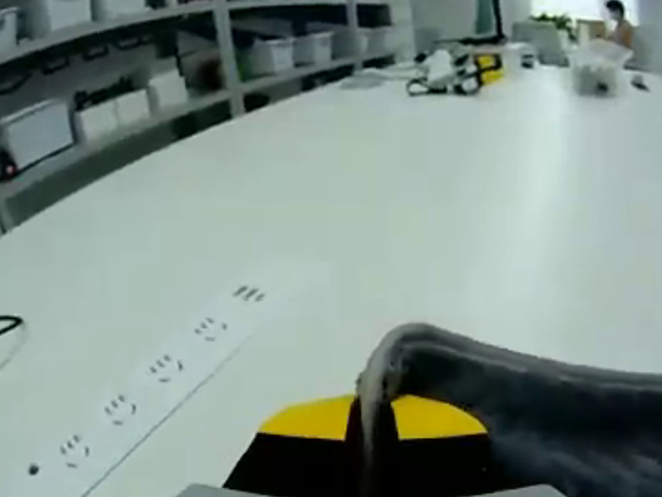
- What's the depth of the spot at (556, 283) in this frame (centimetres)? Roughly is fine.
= 23
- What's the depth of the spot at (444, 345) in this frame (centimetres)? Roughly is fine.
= 13
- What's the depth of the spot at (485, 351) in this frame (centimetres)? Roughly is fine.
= 13
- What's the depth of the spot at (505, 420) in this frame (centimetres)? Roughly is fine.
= 12
